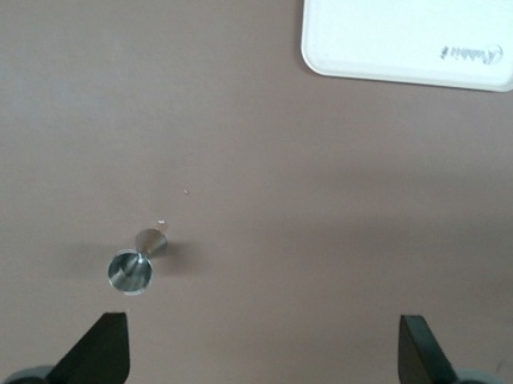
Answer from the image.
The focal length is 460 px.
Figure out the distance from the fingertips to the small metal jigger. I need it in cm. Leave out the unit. 37.8
